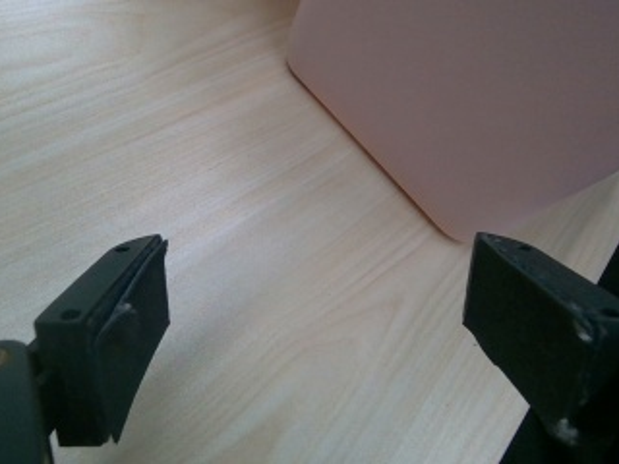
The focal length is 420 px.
Checking pixel (409, 437) against pixel (604, 229), the one with less depth is pixel (409, 437).
Checking pixel (583, 51) against the box wall near (486, 95), the one with less depth is pixel (583, 51).
Checking pixel (76, 354) against pixel (436, 430), the one with less depth is pixel (76, 354).
Checking pixel (62, 341) against pixel (169, 24), the one with less depth is pixel (62, 341).
